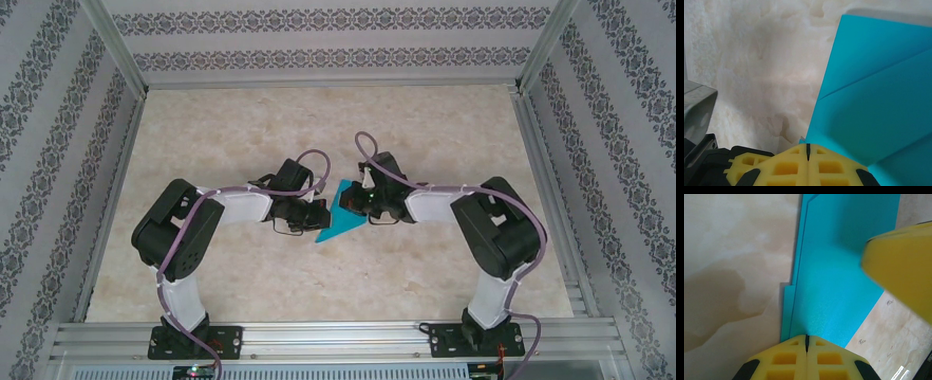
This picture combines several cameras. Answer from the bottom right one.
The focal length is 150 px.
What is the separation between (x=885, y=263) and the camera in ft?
0.20

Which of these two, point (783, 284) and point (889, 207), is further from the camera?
point (889, 207)

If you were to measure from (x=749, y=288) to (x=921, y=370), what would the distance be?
1.337 feet

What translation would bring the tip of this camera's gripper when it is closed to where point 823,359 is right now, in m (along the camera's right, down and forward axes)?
(0.008, 0.000, -0.021)

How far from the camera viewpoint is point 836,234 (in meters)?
0.09

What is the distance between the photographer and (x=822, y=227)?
8.2 centimetres

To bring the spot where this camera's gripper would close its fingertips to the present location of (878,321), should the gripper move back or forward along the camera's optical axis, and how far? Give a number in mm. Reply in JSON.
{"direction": "forward", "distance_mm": 58}

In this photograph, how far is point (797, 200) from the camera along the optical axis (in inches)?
2.83

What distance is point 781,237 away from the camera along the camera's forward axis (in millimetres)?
71

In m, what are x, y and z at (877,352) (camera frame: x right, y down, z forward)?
(0.080, 0.071, 0.167)

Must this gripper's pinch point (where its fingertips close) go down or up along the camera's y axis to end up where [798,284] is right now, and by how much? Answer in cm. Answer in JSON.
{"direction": "up", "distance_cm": 3.6}

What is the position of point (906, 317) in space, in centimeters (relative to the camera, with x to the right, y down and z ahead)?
(13.2, 3.8, 19.8)

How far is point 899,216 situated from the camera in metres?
0.13

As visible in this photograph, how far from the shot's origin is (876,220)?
110 millimetres

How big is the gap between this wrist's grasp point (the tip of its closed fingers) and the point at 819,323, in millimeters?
15

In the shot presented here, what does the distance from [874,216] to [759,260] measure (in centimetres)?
8.9

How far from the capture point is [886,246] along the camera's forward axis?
0.198ft

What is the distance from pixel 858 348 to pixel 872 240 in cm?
10.7

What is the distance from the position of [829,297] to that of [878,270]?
0.04 m

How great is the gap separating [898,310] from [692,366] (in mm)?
191

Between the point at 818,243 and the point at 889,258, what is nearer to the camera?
the point at 889,258

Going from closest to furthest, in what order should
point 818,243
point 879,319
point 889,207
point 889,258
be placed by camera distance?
1. point 889,258
2. point 818,243
3. point 889,207
4. point 879,319

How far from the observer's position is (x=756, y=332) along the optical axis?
0.244 ft

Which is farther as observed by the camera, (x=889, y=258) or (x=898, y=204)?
(x=898, y=204)

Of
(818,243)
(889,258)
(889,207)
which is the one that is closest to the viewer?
(889,258)

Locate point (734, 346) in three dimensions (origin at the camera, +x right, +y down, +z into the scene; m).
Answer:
(-0.032, 0.027, 0.069)

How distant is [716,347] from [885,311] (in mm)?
152
